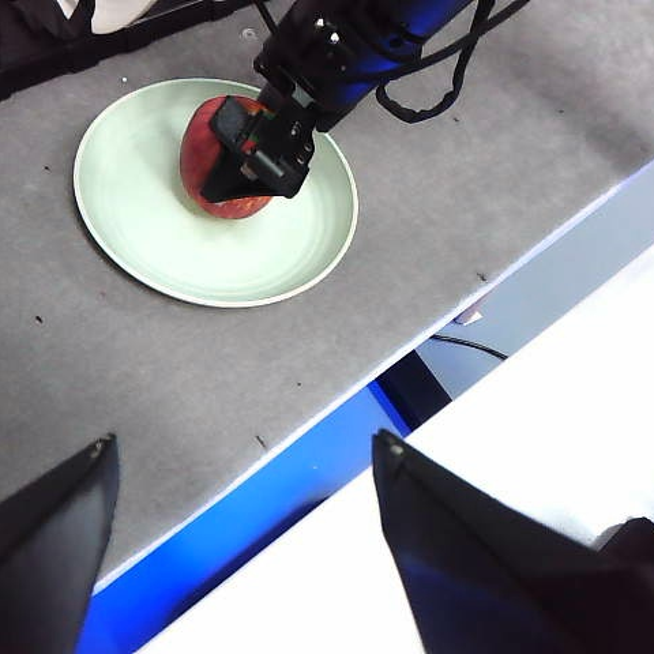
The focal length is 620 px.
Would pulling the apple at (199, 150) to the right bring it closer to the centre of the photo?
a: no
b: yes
b
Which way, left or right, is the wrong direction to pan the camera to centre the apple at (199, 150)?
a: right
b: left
a
